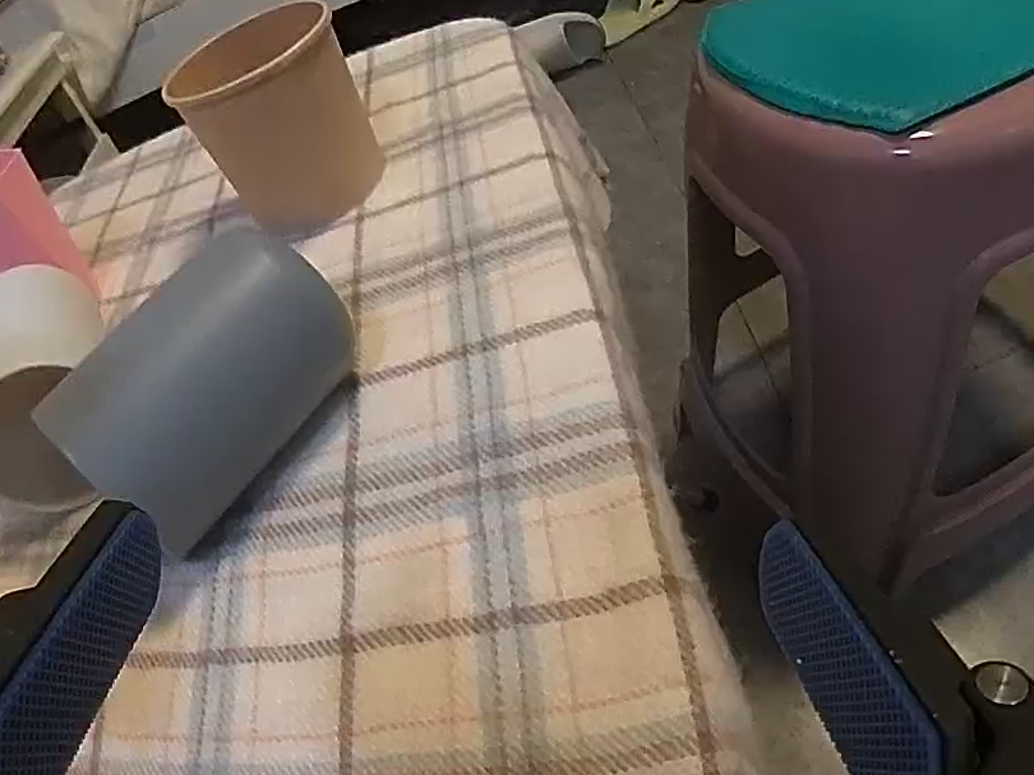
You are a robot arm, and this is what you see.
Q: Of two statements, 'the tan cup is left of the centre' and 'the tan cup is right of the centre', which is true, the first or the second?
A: the first
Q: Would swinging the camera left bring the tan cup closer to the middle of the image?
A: yes
